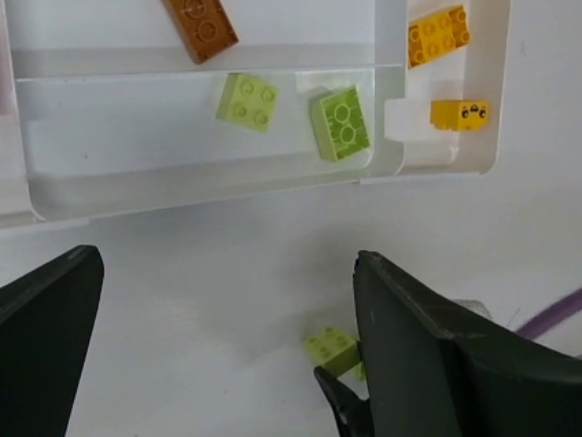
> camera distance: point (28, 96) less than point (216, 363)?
Yes
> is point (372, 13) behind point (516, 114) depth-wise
No
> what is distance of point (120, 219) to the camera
0.351 m or so.
